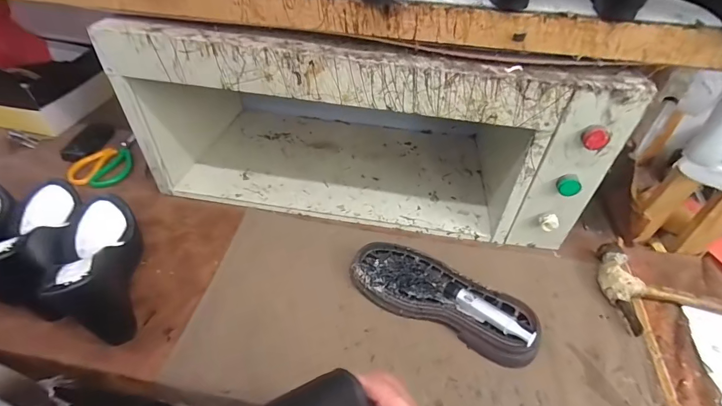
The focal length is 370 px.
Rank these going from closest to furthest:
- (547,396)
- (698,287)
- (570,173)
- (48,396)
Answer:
1. (48,396)
2. (547,396)
3. (570,173)
4. (698,287)

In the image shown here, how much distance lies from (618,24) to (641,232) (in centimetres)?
34.6

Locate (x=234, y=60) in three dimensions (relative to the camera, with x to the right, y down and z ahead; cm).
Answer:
(-15.7, -17.7, 46.1)

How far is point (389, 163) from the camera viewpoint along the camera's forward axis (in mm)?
734

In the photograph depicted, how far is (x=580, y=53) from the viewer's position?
41.7 cm

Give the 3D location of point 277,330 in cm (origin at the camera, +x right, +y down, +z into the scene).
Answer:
(-10.7, 16.4, 47.6)

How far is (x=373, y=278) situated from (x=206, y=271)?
24.6 cm

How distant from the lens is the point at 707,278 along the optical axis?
1.795ft

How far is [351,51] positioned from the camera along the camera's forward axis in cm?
45.9

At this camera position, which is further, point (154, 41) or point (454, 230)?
point (454, 230)

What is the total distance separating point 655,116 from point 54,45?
47.04 inches

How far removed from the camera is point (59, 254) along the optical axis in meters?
0.482

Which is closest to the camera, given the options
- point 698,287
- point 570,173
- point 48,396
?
point 48,396

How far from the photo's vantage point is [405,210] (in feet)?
2.107

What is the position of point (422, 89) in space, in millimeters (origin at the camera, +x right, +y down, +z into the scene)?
(74, -137, 447)

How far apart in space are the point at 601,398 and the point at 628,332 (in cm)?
11.0

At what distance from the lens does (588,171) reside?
48.7cm

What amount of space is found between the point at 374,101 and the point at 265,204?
28.1 cm

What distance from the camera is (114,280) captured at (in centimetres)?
46.2

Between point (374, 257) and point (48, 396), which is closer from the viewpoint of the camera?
point (48, 396)

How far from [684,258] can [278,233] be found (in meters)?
0.618

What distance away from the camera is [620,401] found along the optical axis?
0.431 meters
